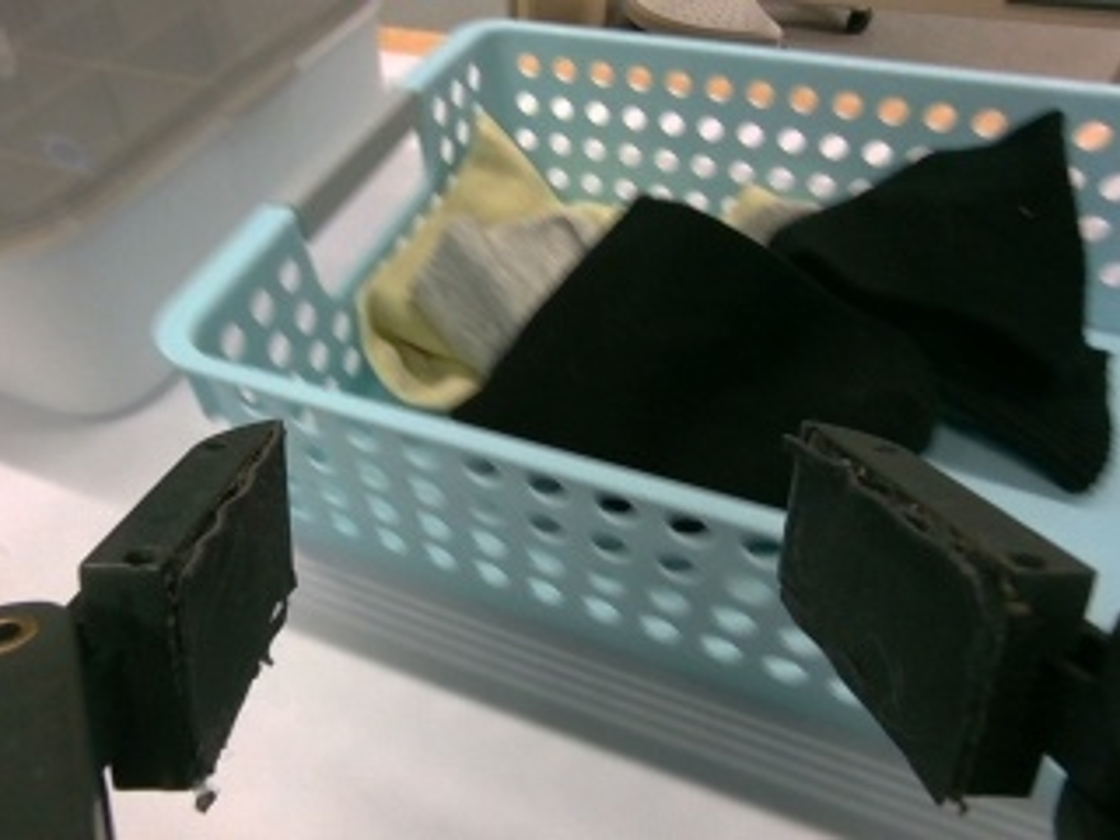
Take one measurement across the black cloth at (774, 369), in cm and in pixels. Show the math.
Physical size: about 11.5 cm
Opposite edges: (545, 305), (936, 414)
Apparent size = sqrt((936 - 545)^2 + (414 - 305)^2) = 406 px
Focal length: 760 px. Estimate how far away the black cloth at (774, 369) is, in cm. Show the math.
Depth = focal length * physical size / apparent size = 760 * 11.5 / 406 = 21.5 cm
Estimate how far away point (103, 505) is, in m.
0.249
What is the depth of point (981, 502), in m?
0.074
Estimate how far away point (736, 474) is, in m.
0.205
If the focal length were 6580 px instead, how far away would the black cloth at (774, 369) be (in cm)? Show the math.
Depth = focal length * physical size / apparent size = 6580 * 11.5 / 406 = 186.4 cm
